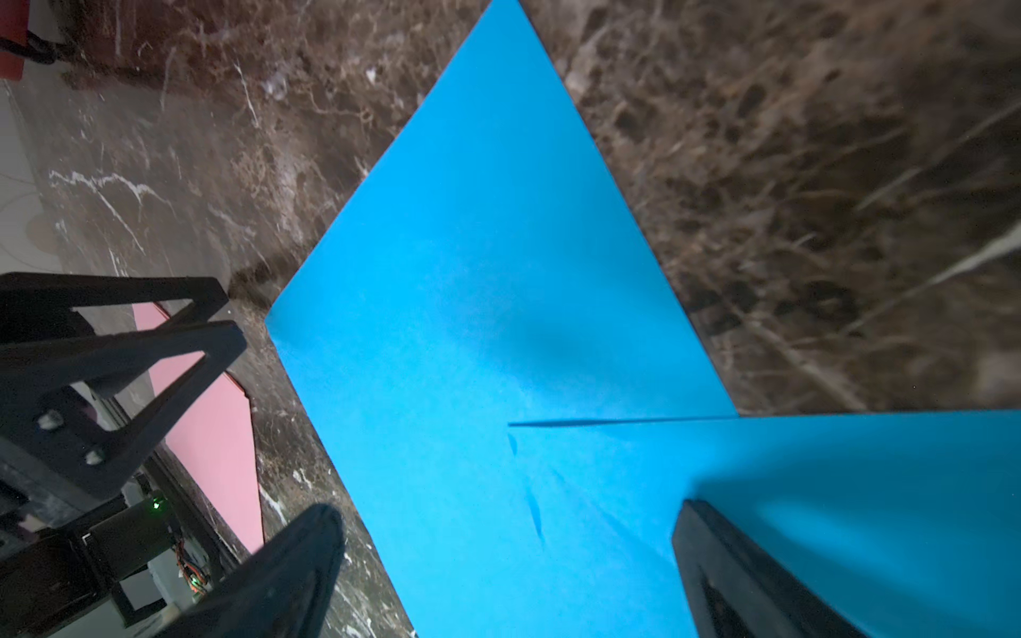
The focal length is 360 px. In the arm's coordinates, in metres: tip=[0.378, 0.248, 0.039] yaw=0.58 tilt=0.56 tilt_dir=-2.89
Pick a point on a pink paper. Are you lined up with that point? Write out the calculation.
Pink paper: pixel (210, 442)
Where the gripper would land: (552, 461)
Error right in the picture ≈ -0.309 m
Error up in the picture ≈ -0.106 m (as if seen from straight overhead; perspective puts the point's pixel above the landing spot)
Picture right, in the arm's axes = (cos(yaw), sin(yaw)) = (cos(0.58), sin(0.58)) = (0.836, 0.548)
Picture up, in the arm's axes = (-sin(yaw), cos(yaw)) = (-0.548, 0.836)
Move = error right × picture right + error up × picture up = -0.309 × (0.836, 0.548) + (-0.106) × (-0.548, 0.836) = (-0.200, -0.258) m
Target = tip + move = (0.378, 0.248) + (-0.200, -0.258) = (0.178, -0.010) m
Length of the move = √((-0.200)² + (-0.258)²) = 0.326 m
Lined up (within 0.02 m)? 0.326 ≥ 0.02, so no
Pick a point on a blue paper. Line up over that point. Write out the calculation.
Blue paper: pixel (476, 307)
Where the gripper would land: (552, 461)
Error right in the picture ≈ -0.028 m
Error up in the picture ≈ 0.045 m
Picture right, in the arm's axes = (cos(yaw), sin(yaw)) = (cos(0.58), sin(0.58)) = (0.836, 0.548)
Picture up, in the arm's axes = (-sin(yaw), cos(yaw)) = (-0.548, 0.836)
Move = error right × picture right + error up × picture up = -0.028 × (0.836, 0.548) + 0.045 × (-0.548, 0.836) = (-0.048, 0.022) m
Target = tip + move = (0.378, 0.248) + (-0.048, 0.022) = (0.330, 0.270) m
Length of the move = √((-0.048)² + 0.022²) = 0.053 m
Lined up to begin with (within 0.02 m)? 0.053 ≥ 0.02, so no
